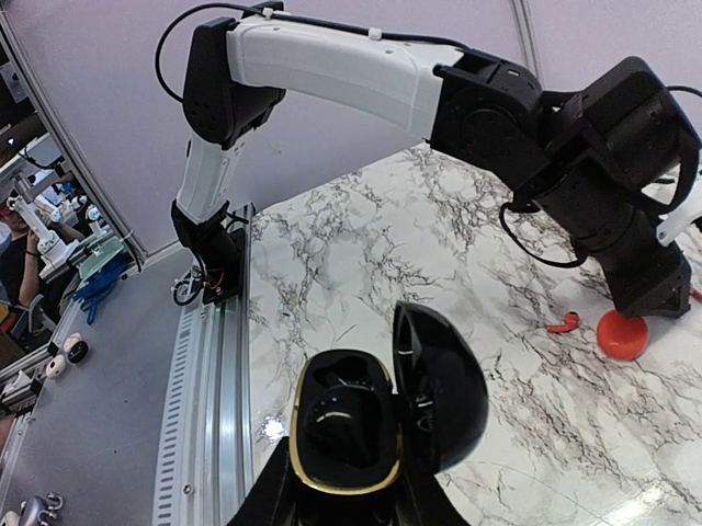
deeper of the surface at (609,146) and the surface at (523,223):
The surface at (523,223)
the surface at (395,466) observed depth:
2.6 inches
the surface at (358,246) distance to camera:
21.0 inches
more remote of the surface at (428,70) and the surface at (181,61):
The surface at (181,61)
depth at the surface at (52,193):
40.9 inches
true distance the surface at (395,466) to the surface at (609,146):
8.5 inches
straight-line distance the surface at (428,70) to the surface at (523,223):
11.8 inches
